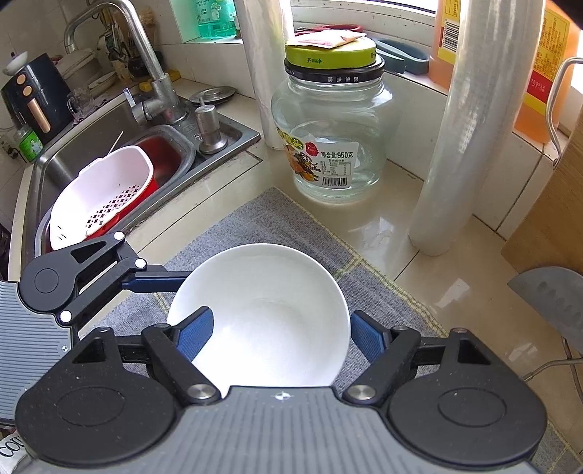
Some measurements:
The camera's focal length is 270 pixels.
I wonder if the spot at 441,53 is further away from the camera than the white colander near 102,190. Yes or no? No.
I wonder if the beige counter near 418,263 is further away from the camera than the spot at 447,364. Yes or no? Yes.
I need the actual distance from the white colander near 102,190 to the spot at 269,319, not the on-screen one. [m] 0.458 m.
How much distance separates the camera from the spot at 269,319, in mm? 162 mm.
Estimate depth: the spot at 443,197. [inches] 6.9 in.
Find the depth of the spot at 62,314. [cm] 11.3 cm.
